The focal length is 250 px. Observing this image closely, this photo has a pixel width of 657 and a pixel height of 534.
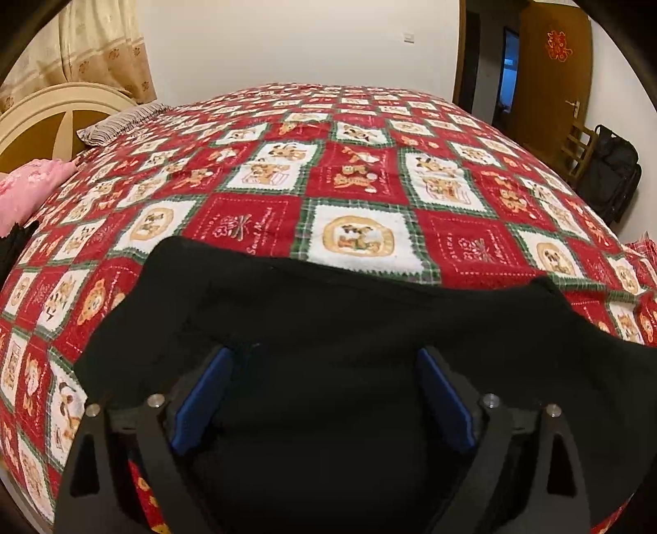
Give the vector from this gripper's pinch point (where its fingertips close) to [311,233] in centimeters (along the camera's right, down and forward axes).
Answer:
(-0.7, -6.9, 5.0)

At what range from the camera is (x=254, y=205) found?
0.208 meters

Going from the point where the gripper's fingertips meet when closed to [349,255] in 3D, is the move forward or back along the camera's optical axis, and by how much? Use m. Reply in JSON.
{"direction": "forward", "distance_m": 0.034}

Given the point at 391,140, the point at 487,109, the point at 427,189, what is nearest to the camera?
the point at 427,189

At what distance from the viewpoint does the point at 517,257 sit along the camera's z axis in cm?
16.3

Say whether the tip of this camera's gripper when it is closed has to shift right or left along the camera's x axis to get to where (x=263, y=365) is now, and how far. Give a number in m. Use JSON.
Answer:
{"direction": "left", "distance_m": 0.025}

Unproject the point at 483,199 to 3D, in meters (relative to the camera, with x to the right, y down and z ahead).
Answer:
(0.173, -0.086, 0.219)

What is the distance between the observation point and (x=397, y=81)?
150.2cm

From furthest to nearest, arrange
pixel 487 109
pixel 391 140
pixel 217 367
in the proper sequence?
pixel 487 109, pixel 391 140, pixel 217 367

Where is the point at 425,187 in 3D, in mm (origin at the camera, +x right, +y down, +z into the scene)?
(108, -96, 232)

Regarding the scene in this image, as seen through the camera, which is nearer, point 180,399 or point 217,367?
point 180,399

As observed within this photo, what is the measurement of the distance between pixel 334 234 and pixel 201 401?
0.459 ft

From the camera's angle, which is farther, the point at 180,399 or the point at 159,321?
the point at 159,321

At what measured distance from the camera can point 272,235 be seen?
7.08 inches

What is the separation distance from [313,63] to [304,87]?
909 mm

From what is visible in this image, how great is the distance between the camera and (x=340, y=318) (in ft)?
0.384

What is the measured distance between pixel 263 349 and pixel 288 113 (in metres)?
0.497

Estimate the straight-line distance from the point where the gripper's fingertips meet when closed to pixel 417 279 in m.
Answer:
0.071

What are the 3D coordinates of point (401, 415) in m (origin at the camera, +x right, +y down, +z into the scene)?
(0.033, 0.056, 0.089)

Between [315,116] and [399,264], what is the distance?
396 millimetres

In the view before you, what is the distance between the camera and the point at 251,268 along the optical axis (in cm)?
13.0

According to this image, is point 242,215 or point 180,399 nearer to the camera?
point 180,399

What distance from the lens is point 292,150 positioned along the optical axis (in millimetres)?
293

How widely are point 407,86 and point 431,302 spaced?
2.234 meters

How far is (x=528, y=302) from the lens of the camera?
0.109 metres

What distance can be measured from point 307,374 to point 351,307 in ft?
0.127

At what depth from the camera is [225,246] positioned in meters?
0.173
